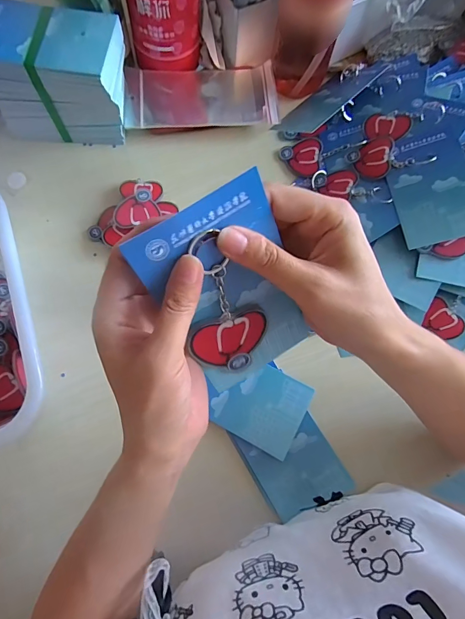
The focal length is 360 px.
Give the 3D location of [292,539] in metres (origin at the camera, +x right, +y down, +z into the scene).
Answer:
(0.045, 0.172, 0.269)

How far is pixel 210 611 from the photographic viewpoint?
0.23 meters

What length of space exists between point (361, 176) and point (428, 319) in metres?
0.18

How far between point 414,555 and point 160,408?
182mm

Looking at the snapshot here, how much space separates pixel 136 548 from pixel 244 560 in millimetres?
80

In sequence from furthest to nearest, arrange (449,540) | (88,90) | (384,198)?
1. (384,198)
2. (88,90)
3. (449,540)

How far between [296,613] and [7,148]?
21.96 inches

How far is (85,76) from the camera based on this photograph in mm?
361

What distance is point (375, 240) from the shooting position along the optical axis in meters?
0.41

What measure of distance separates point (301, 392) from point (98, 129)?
395mm

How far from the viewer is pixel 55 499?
0.36m

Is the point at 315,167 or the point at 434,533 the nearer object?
the point at 434,533

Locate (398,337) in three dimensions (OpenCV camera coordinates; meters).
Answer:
(0.097, 0.017, 0.217)

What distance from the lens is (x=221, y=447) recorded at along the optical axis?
36.3cm

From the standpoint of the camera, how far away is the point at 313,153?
46.6 cm

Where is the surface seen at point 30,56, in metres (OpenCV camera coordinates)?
(-0.204, -0.255, 0.359)

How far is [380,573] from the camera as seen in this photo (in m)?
0.22

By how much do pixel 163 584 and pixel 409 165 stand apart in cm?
46.8

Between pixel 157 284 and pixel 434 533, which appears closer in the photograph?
pixel 157 284

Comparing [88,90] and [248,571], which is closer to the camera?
[248,571]

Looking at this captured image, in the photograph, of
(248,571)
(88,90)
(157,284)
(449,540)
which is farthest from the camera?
(88,90)

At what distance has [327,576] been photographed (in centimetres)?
23.1

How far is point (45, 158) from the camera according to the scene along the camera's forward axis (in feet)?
1.49
